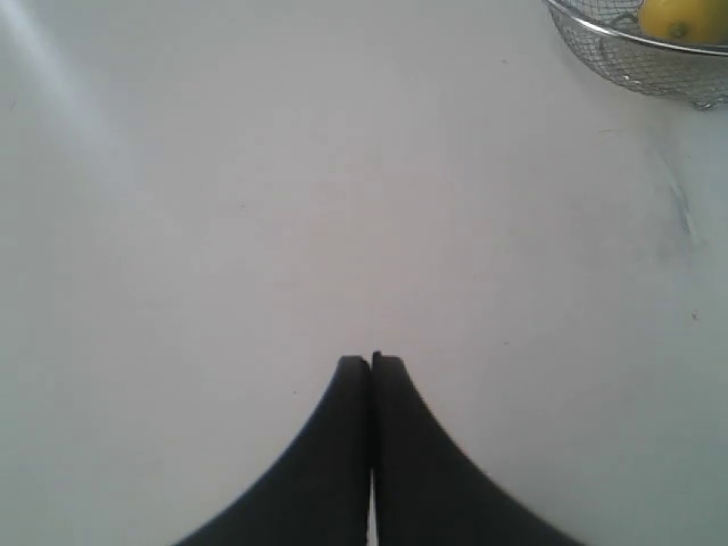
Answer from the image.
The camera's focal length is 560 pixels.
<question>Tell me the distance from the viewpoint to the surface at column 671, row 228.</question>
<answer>approx. 272 millimeters</answer>
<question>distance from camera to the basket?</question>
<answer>approx. 338 millimeters</answer>
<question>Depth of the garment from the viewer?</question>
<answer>not in frame</answer>
